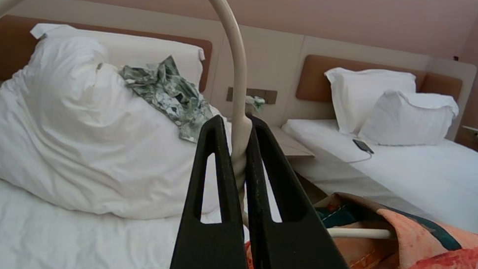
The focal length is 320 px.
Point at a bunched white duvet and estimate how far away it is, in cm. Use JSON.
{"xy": [71, 131], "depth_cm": 90.9}
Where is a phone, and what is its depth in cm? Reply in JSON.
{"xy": [363, 146], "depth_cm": 180.3}
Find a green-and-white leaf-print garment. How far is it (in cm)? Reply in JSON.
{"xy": [167, 91], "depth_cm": 101.2}
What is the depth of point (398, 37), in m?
2.231
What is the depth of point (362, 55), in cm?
217.0
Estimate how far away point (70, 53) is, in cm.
98.4
